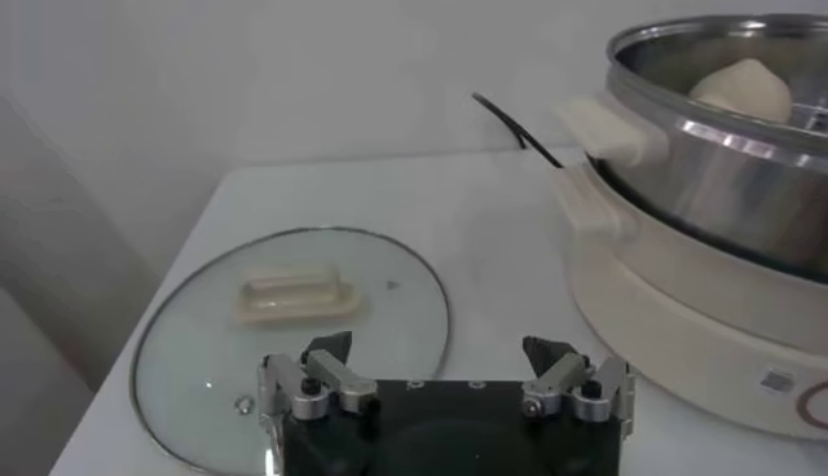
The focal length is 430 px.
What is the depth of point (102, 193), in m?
0.645
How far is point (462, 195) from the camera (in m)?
0.579
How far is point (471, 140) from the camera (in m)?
0.660
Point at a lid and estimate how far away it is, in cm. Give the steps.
Position in the image: (199, 352)
Edge pixels: (141, 421), (425, 261)
Size in the image = sqrt((425 - 141)^2 + (421 - 261)^2) = 326 px
Actual size ≈ 28.8 cm
Depth = focal length * actual size / size in the image = 430 * 28.8 / 326 = 38.0 cm
